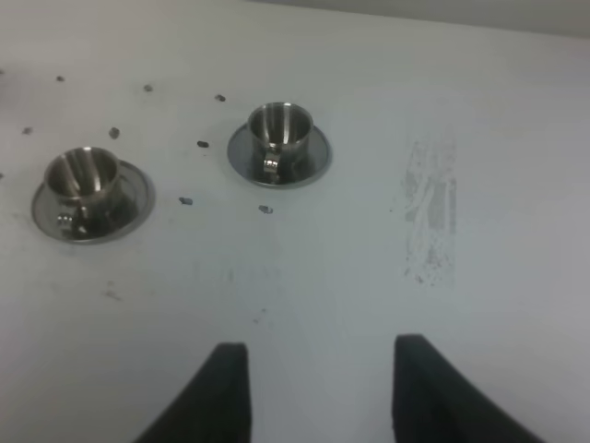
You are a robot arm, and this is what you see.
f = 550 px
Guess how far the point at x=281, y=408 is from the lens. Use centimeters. 36.8 cm
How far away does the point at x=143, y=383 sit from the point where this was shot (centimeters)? 37.7 cm
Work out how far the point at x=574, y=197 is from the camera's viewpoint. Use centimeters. 49.4 cm
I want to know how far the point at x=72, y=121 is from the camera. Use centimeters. 54.8 cm
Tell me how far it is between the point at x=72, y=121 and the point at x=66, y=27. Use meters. 0.174 m
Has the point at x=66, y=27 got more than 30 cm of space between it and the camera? yes
